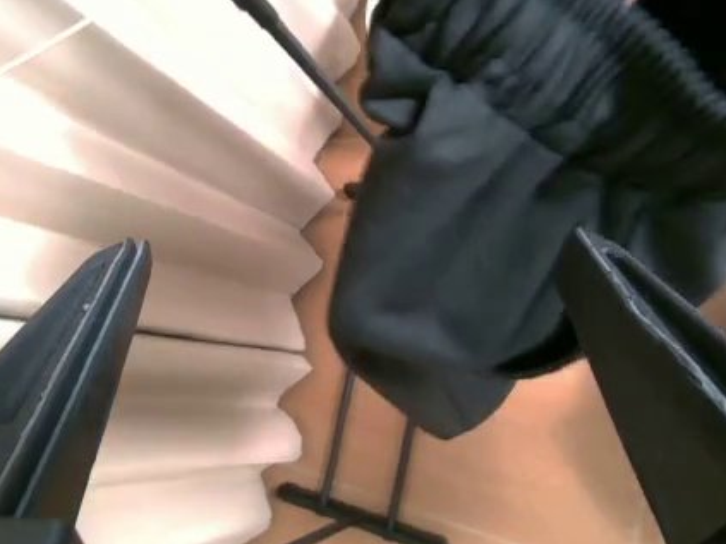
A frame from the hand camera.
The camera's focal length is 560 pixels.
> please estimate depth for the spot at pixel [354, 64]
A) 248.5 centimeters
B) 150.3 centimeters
B) 150.3 centimeters
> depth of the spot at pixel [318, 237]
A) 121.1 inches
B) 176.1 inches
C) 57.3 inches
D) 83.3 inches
C) 57.3 inches
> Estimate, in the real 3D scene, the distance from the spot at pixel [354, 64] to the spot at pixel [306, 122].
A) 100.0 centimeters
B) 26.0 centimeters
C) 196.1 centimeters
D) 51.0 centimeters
B) 26.0 centimeters
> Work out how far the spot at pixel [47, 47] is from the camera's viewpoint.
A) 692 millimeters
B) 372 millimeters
A) 692 millimeters
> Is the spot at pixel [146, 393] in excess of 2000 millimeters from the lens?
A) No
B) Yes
A) No
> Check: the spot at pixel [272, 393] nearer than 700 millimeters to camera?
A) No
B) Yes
A) No
